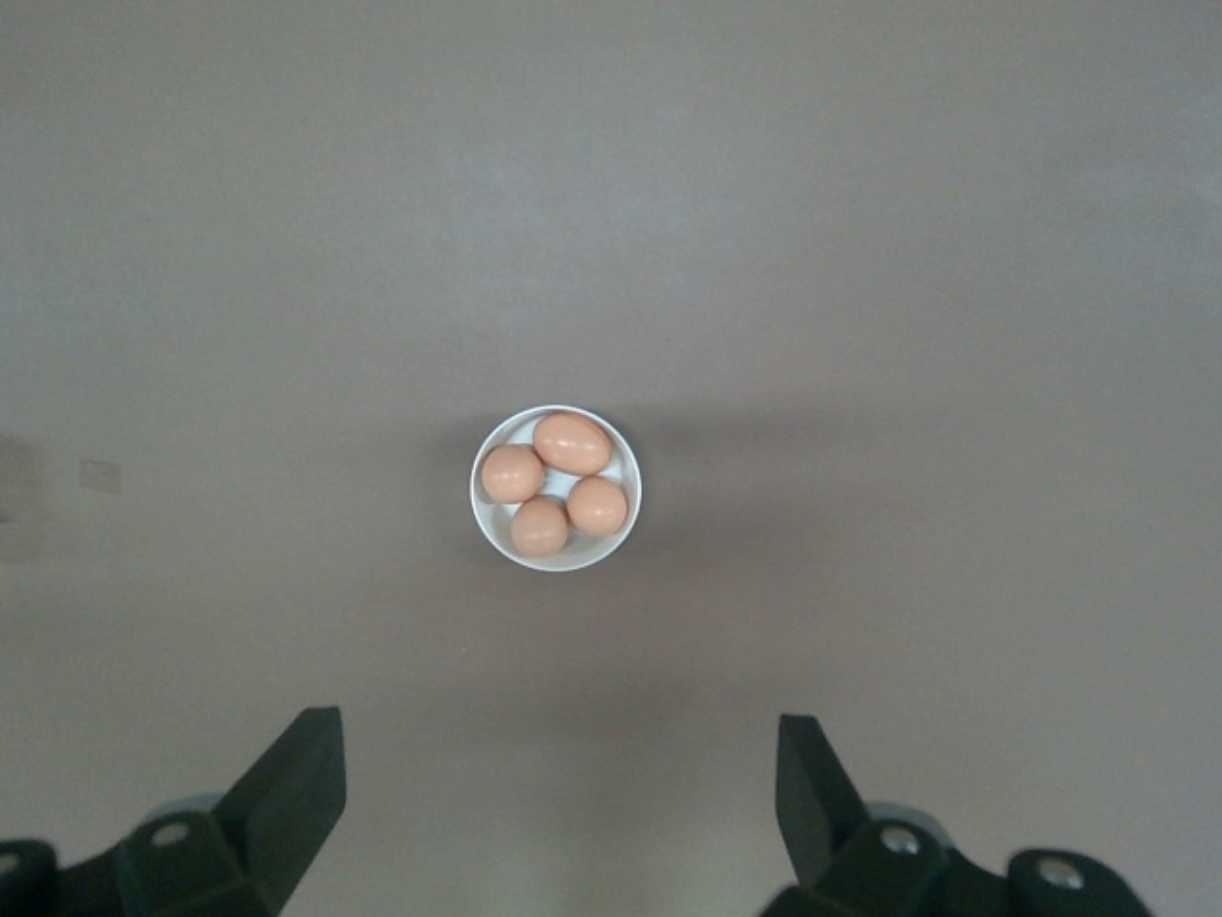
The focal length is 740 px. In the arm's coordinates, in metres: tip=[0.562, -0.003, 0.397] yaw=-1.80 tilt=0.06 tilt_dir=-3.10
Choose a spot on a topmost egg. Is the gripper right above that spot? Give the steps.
Topmost egg: at (569, 440)
Where the gripper would land: (586, 458)
Error right in the picture ≈ -0.011 m
Error up in the picture ≈ 0.013 m
Picture right, in the arm's axes = (cos(yaw), sin(yaw)) = (cos(-1.80), sin(-1.80)) = (-0.227, -0.974)
Picture up, in the arm's axes = (-sin(yaw), cos(yaw)) = (0.974, -0.227)
Move = error right × picture right + error up × picture up = -0.011 × (-0.227, -0.974) + 0.013 × (0.974, -0.227) = (0.015, 0.008) m
Goal = tip + move = (0.562, -0.003) + (0.015, 0.008) = (0.577, 0.005) m
Distance to move = √(0.015² + 0.008²) = 0.017 m
Lined up (within 0.02 m)? 0.017 < 0.02, so yes
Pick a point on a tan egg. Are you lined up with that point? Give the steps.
Tan egg: at (596, 501)
Where the gripper would land: (586, 458)
Error right in the picture ≈ 0.007 m
Error up in the picture ≈ -0.029 m
Picture right, in the arm's axes = (cos(yaw), sin(yaw)) = (cos(-1.80), sin(-1.80)) = (-0.227, -0.974)
Picture up, in the arm's axes = (-sin(yaw), cos(yaw)) = (0.974, -0.227)
Move = error right × picture right + error up × picture up = 0.007 × (-0.227, -0.974) + (-0.029) × (0.974, -0.227) = (-0.030, 0.000) m
Goal = tip + move = (0.562, -0.003) + (-0.030, 0.000) = (0.532, -0.003) m
Distance to move = √((-0.030)² + 0.000²) = 0.030 m
Lined up (within 0.02 m)? 0.030 ≥ 0.02, so no
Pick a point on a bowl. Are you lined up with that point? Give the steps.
Bowl: at (493, 516)
Where the gripper would land: (586, 458)
Error right in the picture ≈ -0.068 m
Error up in the picture ≈ -0.044 m
Picture right, in the arm's axes = (cos(yaw), sin(yaw)) = (cos(-1.80), sin(-1.80)) = (-0.227, -0.974)
Picture up, in the arm's axes = (-sin(yaw), cos(yaw)) = (0.974, -0.227)
Move = error right × picture right + error up × picture up = -0.068 × (-0.227, -0.974) + (-0.044) × (0.974, -0.227) = (-0.027, 0.076) m
Goal = tip + move = (0.562, -0.003) + (-0.027, 0.076) = (0.535, 0.073) m
Distance to move = √((-0.027)² + 0.076²) = 0.081 m
Lined up (within 0.02 m)? 0.081 ≥ 0.02, so no
